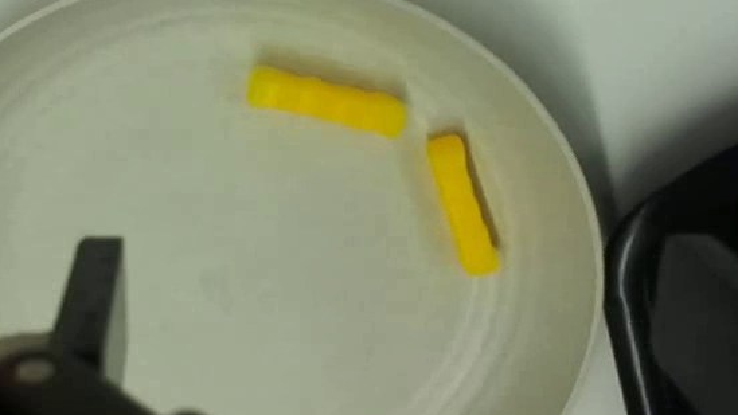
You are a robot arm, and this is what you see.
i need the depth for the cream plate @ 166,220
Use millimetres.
342

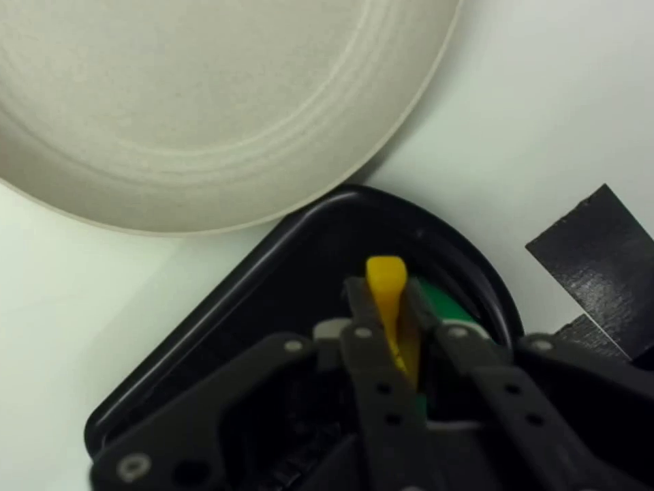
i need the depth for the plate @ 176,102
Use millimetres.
235

